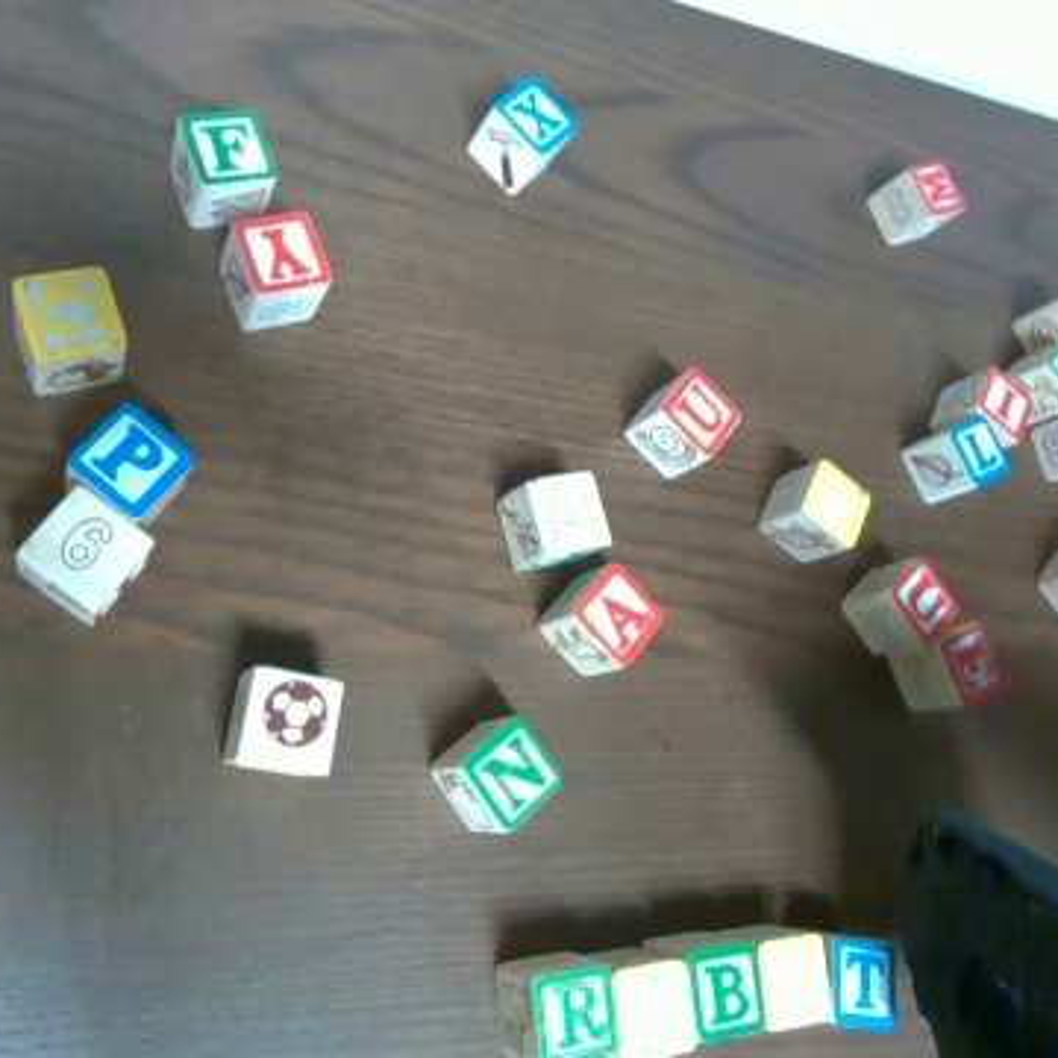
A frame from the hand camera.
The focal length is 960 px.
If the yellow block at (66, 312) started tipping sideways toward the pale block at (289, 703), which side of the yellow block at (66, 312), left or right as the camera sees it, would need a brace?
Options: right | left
right
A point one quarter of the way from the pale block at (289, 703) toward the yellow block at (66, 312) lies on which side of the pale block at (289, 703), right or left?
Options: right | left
left
